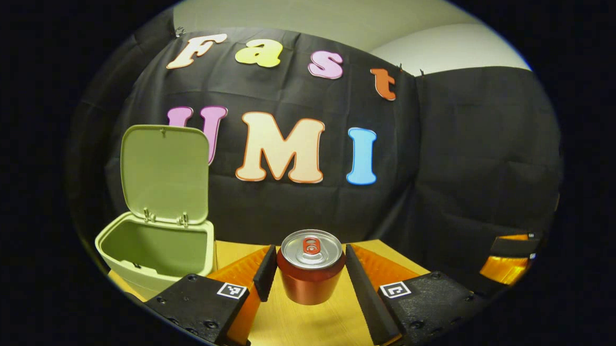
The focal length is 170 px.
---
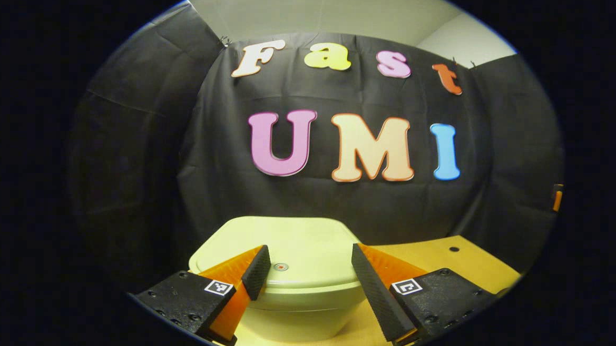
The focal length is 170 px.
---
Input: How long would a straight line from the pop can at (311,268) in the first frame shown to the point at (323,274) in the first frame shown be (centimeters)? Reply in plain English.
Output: In the real scene, the pop can at (311,268) in the first frame shown and the point at (323,274) in the first frame shown are separated by 1.1 centimeters, point to point.
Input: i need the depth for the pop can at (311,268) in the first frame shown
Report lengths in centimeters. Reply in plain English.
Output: As far as I can tell, the pop can at (311,268) in the first frame shown is 9.9 centimeters from the camera.
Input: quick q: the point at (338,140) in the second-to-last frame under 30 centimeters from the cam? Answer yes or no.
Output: no
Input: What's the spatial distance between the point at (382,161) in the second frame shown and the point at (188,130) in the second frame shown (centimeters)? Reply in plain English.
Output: Between the point at (382,161) in the second frame shown and the point at (188,130) in the second frame shown, the distance is 90.8 centimeters.
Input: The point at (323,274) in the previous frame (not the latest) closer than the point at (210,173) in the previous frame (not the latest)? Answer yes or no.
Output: yes
